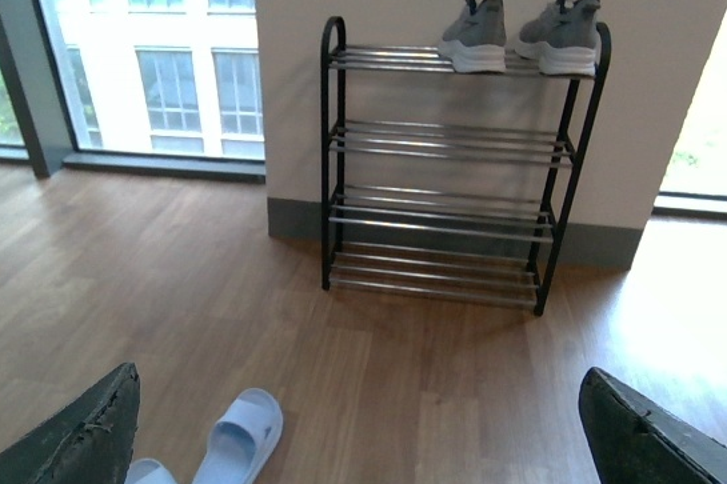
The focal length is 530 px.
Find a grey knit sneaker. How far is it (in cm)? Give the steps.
Location: (471, 43)
Endpoints: (443, 34), (504, 34)
Size in pixels = 504 - 443 = 61 px
Real size ~ 10.3 cm
Depth = focal length * real size / size in pixels = 530 * 10.3 / 61 = 89.5 cm
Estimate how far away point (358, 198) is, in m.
1.234
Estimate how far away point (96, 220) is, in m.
1.389
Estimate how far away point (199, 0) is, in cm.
160.2
